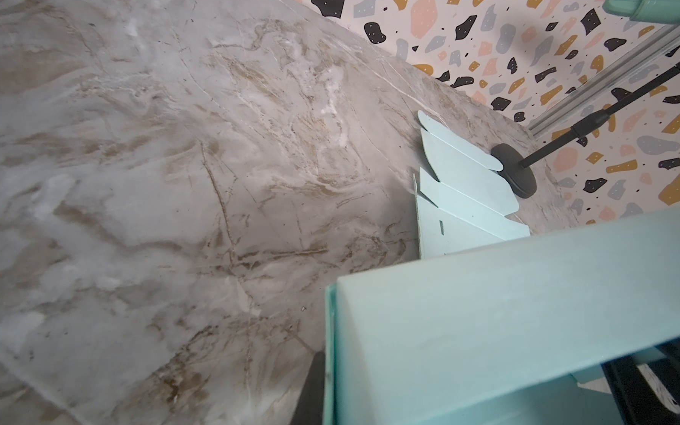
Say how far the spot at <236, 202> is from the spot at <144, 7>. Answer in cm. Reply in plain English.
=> The straight-line distance between the spot at <236, 202> and the spot at <144, 7> is 20.7cm.
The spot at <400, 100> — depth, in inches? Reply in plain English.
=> The spot at <400, 100> has a depth from the camera of 16.6in.
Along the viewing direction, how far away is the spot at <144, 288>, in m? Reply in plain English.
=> The depth of the spot at <144, 288> is 0.157m.
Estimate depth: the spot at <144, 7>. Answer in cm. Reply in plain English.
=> Looking through the camera, the spot at <144, 7> is about 25.0cm away.
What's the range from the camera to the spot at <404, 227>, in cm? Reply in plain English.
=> The distance between the lens and the spot at <404, 227> is 29.9cm.
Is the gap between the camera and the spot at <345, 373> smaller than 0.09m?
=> Yep
